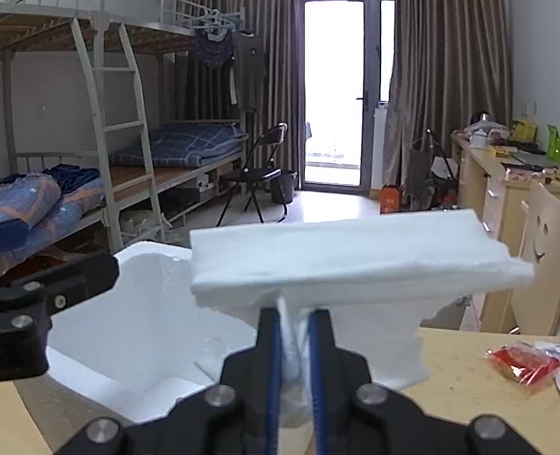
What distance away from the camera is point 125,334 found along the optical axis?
30.1 centimetres

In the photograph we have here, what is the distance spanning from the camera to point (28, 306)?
11.5 centimetres

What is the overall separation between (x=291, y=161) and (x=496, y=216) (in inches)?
98.48

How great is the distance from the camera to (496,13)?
2.66 m

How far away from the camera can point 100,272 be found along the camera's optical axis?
0.16 metres

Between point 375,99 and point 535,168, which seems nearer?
point 535,168

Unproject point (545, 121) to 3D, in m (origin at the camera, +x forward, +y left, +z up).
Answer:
(2.052, -1.759, 0.697)

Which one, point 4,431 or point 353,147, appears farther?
point 353,147

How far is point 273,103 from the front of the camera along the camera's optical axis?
3611 millimetres

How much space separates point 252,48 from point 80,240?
2.23m

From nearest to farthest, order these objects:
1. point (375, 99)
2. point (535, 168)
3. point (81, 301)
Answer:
point (81, 301)
point (535, 168)
point (375, 99)

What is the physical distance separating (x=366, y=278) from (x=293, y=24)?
12.268 feet

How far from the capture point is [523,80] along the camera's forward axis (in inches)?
97.87

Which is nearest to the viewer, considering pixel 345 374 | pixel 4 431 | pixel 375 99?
pixel 345 374

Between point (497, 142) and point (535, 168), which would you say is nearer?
point (535, 168)

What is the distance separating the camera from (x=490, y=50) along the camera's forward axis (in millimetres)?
2792

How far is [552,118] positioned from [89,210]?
278.4cm

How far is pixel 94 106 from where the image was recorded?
1602mm

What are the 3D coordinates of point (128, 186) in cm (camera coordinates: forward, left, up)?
(193.3, 80.2, 21.2)

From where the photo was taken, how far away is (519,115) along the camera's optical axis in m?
2.67

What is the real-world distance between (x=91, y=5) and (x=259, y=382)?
11.329ft

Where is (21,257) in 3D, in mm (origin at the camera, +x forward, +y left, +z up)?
(1346, 1080, -129)

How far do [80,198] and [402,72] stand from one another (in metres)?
2.80
